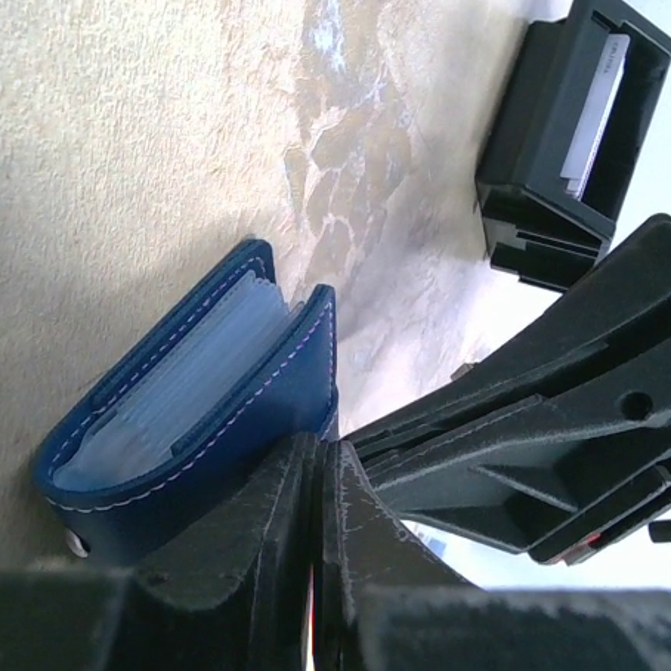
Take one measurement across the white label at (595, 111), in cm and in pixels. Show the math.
Physical size ≈ 9.3 cm
Endpoints: (568, 193), (621, 34)
Size in pixels = sqrt((621 - 568)^2 + (193 - 34)^2) = 168 px
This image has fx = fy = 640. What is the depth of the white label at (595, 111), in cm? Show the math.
Depth = focal length * physical size / size in pixels = 640 * 9.3 / 168 = 35.4 cm
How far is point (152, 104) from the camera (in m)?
0.107
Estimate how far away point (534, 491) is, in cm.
18.5
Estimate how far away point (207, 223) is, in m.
0.133
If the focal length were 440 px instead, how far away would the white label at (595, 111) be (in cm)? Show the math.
Depth = focal length * physical size / size in pixels = 440 * 9.3 / 168 = 24.4 cm
